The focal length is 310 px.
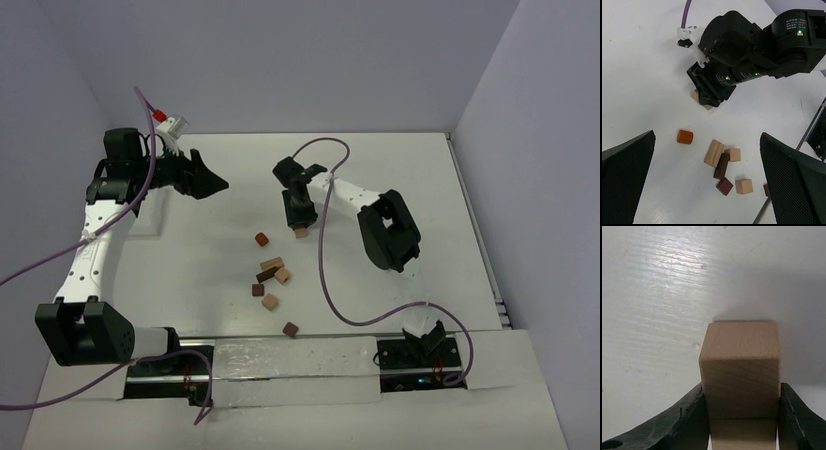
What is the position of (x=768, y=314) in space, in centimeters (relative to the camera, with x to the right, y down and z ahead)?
(2.4, -1.1, 13.5)

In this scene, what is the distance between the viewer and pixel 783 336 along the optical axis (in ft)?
0.46

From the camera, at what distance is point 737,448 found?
5.39 inches

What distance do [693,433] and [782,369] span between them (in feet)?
0.20

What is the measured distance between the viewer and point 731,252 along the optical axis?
0.12m

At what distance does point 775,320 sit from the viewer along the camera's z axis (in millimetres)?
136

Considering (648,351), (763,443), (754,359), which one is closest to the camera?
(754,359)

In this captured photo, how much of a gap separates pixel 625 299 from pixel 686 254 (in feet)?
0.12

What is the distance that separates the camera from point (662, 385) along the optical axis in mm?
167

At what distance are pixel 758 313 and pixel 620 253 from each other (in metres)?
0.06

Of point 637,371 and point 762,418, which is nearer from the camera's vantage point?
point 762,418

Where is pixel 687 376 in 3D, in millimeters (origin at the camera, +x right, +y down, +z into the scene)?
(-13, 20, 161)

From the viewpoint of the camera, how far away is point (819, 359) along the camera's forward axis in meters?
0.14

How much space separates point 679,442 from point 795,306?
0.07 metres

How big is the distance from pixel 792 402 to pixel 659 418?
4.8 cm

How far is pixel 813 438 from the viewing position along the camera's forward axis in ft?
0.26

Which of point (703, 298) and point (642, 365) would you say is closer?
point (703, 298)

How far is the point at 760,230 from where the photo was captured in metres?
0.12

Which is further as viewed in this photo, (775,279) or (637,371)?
(637,371)

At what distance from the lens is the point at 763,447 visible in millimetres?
134

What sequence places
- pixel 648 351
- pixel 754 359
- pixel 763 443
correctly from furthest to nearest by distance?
1. pixel 648 351
2. pixel 763 443
3. pixel 754 359

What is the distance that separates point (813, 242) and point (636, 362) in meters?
0.10

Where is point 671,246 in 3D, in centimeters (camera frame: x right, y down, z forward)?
(-1.7, -3.6, 12.7)
